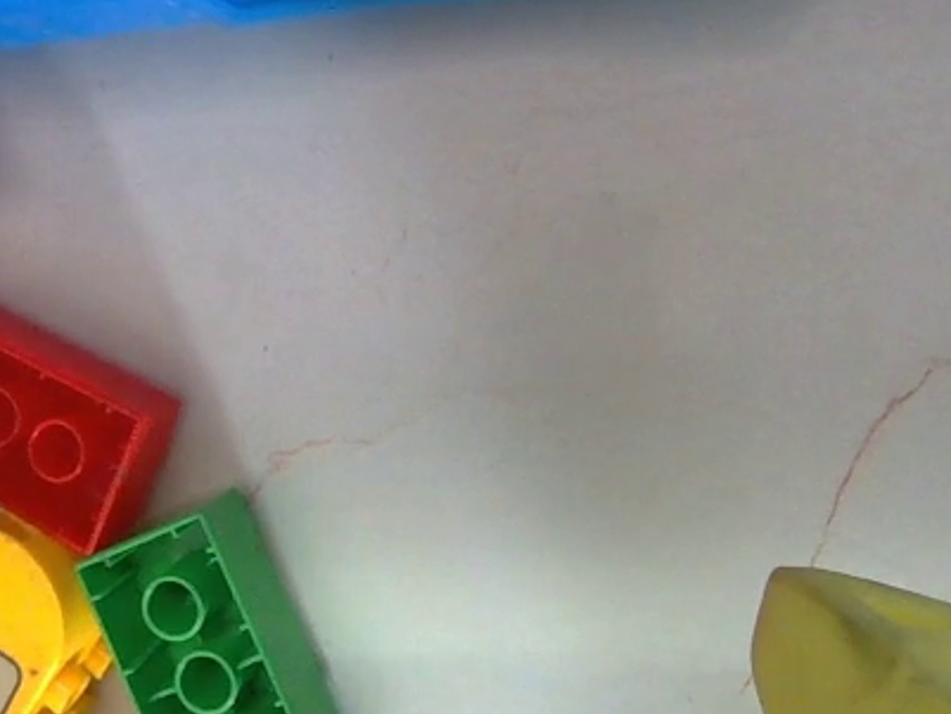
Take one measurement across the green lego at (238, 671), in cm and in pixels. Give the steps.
True size ~ 3.6 cm
Opposite edges: (144, 713), (309, 640)
Size in pixels = sqrt((309 - 144)**2 + (713 - 640)**2) = 180 px
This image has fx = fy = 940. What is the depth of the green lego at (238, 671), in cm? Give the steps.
Distance from the camera = focal length * true size / size in pixels = 940 * 3.6 / 180 = 18.8 cm
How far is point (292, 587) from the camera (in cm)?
20.0
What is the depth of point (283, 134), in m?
0.20
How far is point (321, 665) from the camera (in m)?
0.20
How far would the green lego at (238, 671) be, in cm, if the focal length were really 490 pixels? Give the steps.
Distance from the camera = focal length * true size / size in pixels = 490 * 3.6 / 180 = 9.8 cm
